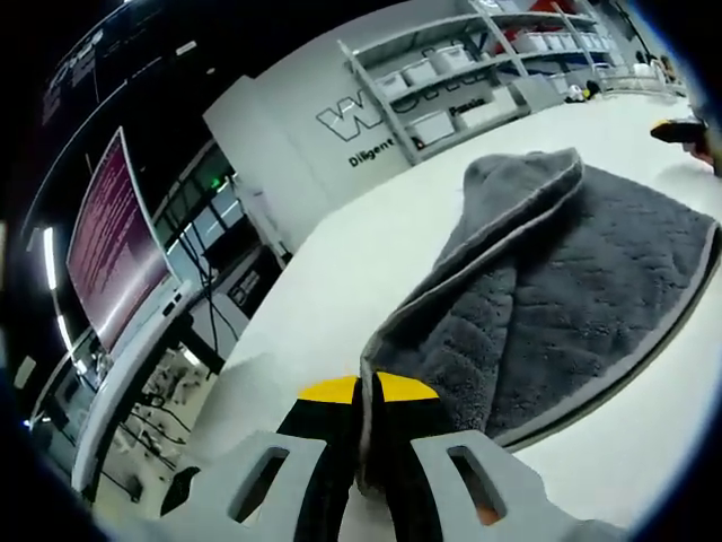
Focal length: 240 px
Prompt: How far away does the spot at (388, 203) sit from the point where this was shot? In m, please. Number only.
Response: 0.58

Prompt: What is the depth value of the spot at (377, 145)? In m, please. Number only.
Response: 2.38

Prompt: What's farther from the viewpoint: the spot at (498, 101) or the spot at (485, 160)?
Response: spot at (498, 101)

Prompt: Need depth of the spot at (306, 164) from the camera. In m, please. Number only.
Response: 2.36

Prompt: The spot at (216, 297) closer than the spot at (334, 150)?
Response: Yes.

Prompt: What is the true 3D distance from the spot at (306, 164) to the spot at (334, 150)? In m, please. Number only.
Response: 0.35

